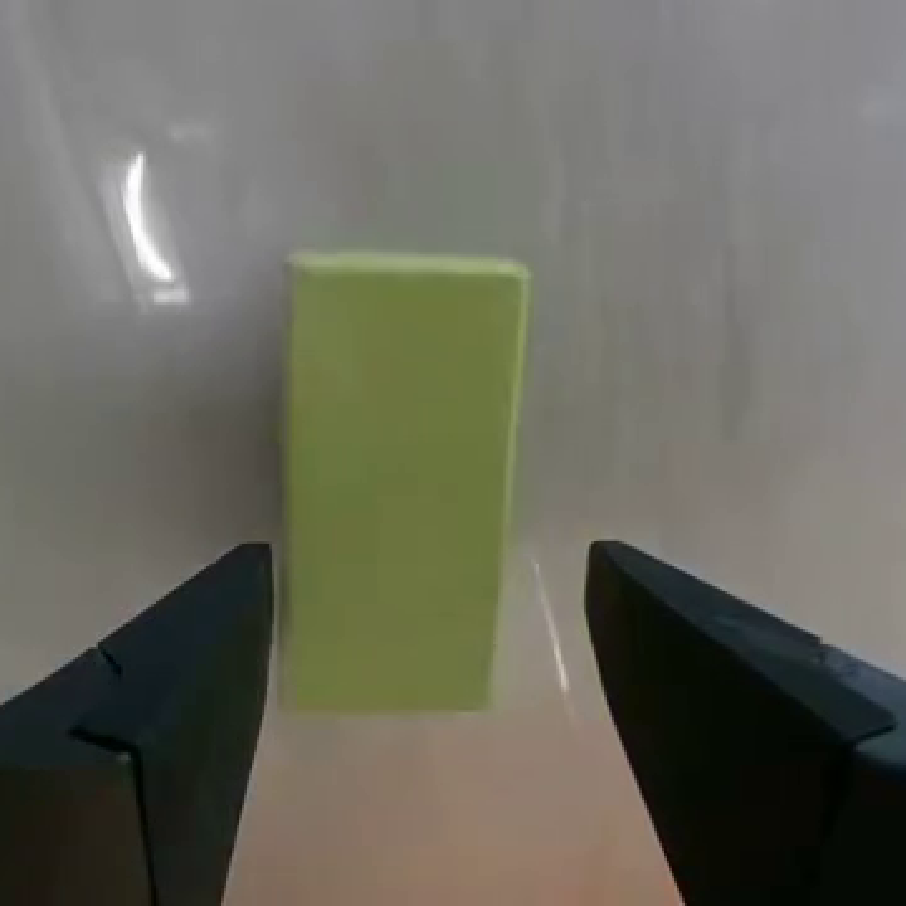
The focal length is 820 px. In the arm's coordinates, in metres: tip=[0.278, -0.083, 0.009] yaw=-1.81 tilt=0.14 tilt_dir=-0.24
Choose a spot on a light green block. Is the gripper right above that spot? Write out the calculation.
Light green block: pixel (403, 474)
Spot straight below the gripper: (449, 574)
Gap right in the image ≈ -0.007 m
Gap up in the image ≈ 0.015 m
Image right, in the arm's axes = (cos(yaw), sin(yaw)) = (cos(-1.81), sin(-1.81)) = (-0.237, -0.972)
Image up, in the arm's axes = (-sin(yaw), cos(yaw)) = (0.972, -0.237)
Move = gap right · image right + gap up · image up = -0.007 · (-0.237, -0.972) + 0.015 · (0.972, -0.237) = (0.016, 0.003) m
New position = tip + move = (0.278, -0.083) + (0.016, 0.003) = (0.294, -0.080) m
Length of the move = √(0.016² + 0.003²) = 0.016 m
Lined up (within 0.02 m)? 0.016 < 0.02, so yes
